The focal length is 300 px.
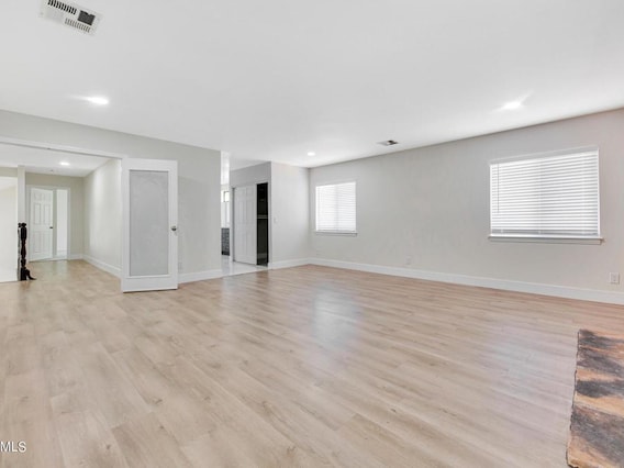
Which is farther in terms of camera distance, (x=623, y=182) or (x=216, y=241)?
(x=216, y=241)

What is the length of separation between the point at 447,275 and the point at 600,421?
389 cm

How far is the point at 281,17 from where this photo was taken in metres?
2.07

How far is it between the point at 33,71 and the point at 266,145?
10.7 ft

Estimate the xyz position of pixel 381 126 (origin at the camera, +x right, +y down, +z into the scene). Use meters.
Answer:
(1.01, -1.56, 4.49)

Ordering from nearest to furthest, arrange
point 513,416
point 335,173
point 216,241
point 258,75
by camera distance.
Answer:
point 513,416
point 258,75
point 216,241
point 335,173

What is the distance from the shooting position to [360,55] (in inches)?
102

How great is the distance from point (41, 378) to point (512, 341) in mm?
3642

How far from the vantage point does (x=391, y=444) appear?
143 centimetres

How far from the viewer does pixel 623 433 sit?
60.6 inches

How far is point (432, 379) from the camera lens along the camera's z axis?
2.04 m

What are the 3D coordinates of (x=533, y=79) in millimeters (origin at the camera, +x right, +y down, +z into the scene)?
(2170, -1519, 3092)

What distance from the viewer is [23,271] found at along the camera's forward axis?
210 inches

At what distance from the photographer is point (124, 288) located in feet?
14.6

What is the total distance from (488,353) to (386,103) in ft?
9.15

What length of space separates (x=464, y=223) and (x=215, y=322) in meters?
4.26

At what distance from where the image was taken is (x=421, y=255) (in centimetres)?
576

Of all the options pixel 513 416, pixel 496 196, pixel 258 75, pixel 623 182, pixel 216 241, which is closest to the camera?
pixel 513 416

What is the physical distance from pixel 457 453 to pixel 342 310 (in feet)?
7.50

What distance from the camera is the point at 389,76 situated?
117 inches

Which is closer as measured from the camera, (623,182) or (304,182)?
(623,182)

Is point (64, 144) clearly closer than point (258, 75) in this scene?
No

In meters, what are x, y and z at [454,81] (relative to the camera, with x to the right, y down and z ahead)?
(1.41, -1.52, 3.10)
